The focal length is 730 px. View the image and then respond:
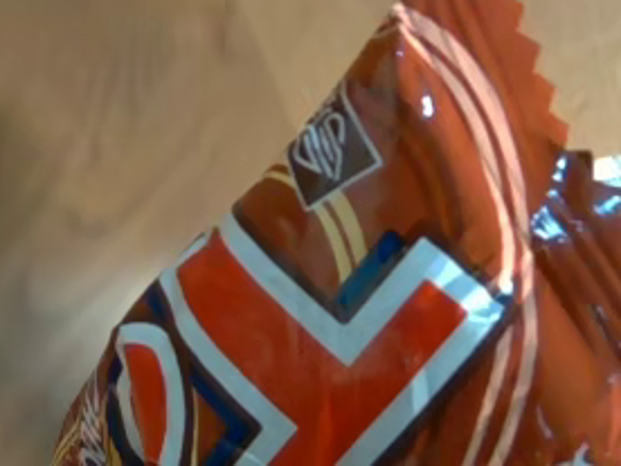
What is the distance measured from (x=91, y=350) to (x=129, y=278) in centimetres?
6.5

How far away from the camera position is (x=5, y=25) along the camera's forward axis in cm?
39.5

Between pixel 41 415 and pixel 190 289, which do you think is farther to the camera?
pixel 41 415

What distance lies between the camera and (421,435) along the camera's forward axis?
8.5 cm

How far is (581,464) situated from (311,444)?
31mm

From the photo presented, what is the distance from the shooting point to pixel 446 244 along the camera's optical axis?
8.6cm

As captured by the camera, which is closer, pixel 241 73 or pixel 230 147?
pixel 230 147

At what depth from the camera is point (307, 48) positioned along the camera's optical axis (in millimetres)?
755

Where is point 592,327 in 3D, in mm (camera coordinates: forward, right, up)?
(87, 32, -11)

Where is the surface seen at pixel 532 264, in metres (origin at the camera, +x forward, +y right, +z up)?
(0.087, 0.025, -0.004)

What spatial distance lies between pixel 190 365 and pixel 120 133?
41.7cm

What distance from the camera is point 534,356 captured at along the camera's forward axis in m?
0.086

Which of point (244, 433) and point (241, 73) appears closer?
point (244, 433)

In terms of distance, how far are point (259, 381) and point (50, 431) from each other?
31.0 cm

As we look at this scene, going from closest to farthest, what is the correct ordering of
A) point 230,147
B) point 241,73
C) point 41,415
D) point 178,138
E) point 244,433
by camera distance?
point 244,433 → point 41,415 → point 178,138 → point 230,147 → point 241,73

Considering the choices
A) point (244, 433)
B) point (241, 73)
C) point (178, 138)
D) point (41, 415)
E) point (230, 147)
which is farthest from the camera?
point (241, 73)

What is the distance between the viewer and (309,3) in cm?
72.7

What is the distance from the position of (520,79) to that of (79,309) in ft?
1.148

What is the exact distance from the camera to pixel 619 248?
0.291 ft

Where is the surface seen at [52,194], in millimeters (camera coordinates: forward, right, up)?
(399, -145, 22)

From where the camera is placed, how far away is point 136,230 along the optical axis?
0.471m

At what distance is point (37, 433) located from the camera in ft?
1.132
